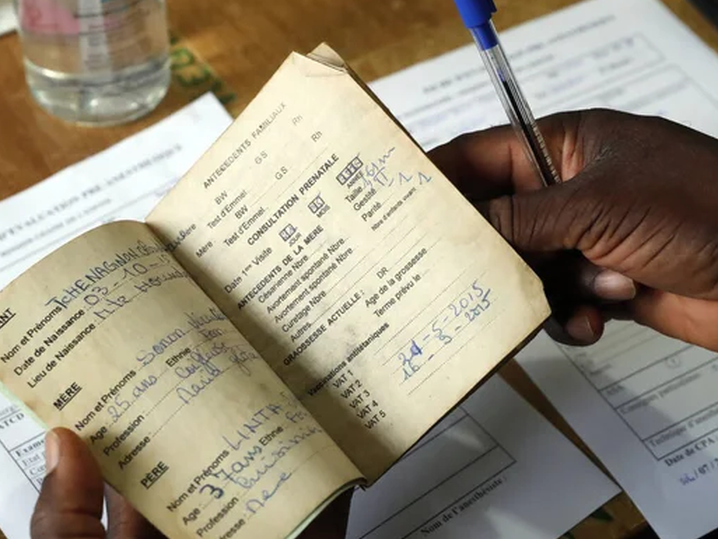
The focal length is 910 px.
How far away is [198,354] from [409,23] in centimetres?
40

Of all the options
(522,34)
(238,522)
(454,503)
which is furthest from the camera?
(522,34)

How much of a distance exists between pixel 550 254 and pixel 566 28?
0.29m

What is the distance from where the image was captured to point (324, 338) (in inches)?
15.3

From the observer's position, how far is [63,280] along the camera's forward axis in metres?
0.38

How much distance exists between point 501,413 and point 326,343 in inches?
6.2

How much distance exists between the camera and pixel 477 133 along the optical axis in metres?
0.50

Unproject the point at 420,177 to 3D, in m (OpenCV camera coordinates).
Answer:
(0.03, -0.04, 0.38)

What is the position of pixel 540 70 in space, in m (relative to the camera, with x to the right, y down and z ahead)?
(0.13, -0.14, 0.66)

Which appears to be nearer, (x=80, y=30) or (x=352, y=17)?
(x=80, y=30)

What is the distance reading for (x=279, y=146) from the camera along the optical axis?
398mm

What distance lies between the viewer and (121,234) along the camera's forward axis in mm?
399

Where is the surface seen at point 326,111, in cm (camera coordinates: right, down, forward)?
(-1, -7, 39)

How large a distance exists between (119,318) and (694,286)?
27cm

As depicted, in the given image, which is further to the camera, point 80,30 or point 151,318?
point 80,30

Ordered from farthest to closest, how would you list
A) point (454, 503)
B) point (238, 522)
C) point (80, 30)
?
point (80, 30)
point (454, 503)
point (238, 522)

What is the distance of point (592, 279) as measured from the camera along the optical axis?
471mm

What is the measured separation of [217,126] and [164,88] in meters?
0.05

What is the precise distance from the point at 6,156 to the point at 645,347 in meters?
0.42

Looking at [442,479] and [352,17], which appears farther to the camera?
[352,17]

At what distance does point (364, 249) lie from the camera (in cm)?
38

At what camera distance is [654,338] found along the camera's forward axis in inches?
21.4

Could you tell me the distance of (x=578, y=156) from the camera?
1.55 ft
